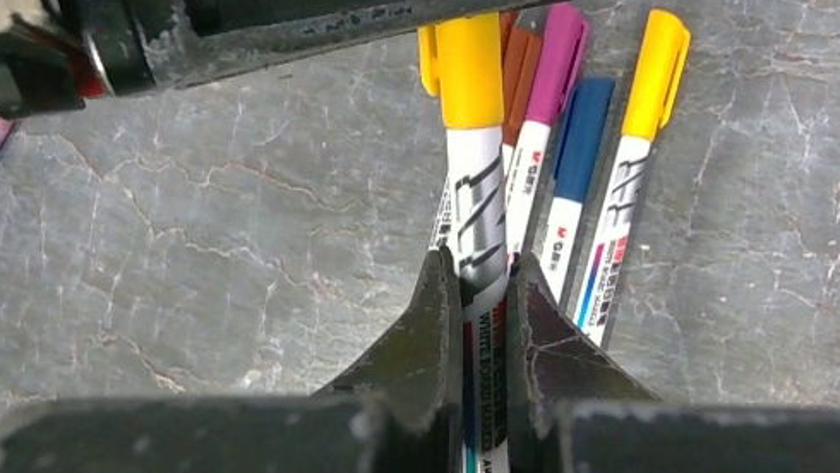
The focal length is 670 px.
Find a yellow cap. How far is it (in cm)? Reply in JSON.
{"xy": [468, 69], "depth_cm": 10.8}
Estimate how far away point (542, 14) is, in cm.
23.7
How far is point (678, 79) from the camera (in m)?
0.218
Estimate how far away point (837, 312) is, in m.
0.202
